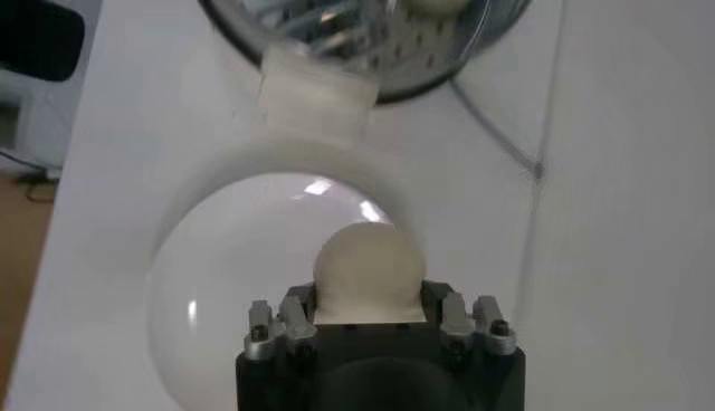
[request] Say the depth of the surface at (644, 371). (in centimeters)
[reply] Estimated at 57.5 cm.
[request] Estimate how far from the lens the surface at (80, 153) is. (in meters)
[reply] It's 0.401 m away.
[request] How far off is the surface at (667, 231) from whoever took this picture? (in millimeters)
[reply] It's about 591 mm away.
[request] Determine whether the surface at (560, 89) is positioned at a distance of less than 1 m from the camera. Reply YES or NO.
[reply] YES
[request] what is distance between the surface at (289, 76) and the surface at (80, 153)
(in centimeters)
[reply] Somewhere around 29.3 cm.
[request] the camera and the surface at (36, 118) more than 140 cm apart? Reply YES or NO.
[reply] NO
